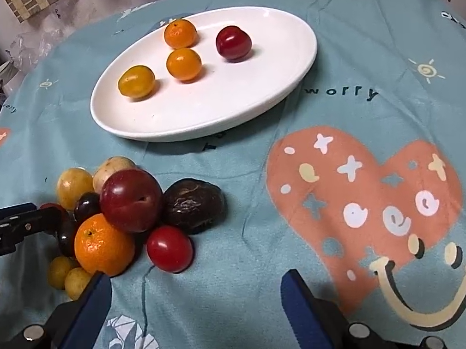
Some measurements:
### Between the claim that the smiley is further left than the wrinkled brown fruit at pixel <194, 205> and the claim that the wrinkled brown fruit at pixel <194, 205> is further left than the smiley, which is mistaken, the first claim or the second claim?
the first claim

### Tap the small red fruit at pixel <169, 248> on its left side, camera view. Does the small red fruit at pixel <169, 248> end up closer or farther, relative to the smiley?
closer

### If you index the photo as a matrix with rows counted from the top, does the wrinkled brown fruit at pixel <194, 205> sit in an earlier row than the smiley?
yes

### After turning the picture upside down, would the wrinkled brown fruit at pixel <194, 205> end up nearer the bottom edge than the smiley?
yes

